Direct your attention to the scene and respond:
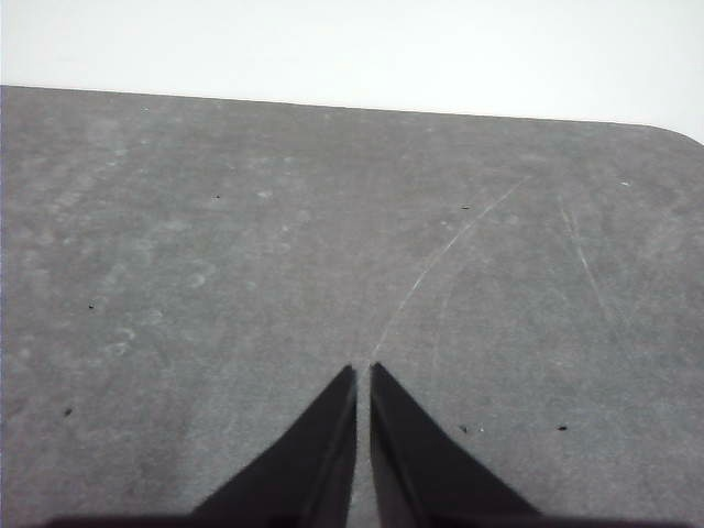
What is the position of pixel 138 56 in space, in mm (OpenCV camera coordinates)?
(-284, -263, 636)

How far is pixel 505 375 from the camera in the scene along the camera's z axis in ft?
0.947

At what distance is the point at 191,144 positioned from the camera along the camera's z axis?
53.5 cm

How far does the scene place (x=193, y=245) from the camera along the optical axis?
1.226 feet

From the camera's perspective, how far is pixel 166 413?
24.9cm

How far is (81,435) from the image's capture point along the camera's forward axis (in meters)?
0.234

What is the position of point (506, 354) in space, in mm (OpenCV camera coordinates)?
(89, 57, 304)

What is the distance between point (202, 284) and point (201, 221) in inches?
3.39

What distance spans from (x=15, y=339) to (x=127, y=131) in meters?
0.335

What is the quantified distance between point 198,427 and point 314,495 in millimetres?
193

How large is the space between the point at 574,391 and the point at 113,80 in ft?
2.156

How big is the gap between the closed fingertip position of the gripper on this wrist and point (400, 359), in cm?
17.4

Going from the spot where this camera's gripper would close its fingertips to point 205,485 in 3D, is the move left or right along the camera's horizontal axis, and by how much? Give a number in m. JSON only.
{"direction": "left", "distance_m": 0.069}

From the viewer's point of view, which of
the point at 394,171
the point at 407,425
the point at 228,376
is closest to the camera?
the point at 407,425

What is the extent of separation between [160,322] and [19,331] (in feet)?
0.250

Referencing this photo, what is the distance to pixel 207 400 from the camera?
0.843 feet

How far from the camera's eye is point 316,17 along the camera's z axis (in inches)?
24.12

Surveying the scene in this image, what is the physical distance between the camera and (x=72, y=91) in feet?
2.122

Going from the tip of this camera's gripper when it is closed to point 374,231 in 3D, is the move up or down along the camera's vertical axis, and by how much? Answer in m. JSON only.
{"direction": "up", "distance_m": 0.056}

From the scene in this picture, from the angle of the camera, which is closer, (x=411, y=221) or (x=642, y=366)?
(x=642, y=366)

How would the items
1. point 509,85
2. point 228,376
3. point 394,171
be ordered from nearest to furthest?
point 228,376 < point 394,171 < point 509,85

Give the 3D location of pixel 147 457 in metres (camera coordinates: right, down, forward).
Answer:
(-0.097, 0.089, 0.227)

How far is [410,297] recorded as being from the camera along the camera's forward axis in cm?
34.3

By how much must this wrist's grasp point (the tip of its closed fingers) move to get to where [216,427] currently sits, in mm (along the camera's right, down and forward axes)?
(-72, 51, 121)

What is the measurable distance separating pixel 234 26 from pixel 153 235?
361 mm

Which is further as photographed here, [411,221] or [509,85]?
[509,85]

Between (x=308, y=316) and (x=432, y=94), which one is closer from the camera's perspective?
(x=308, y=316)
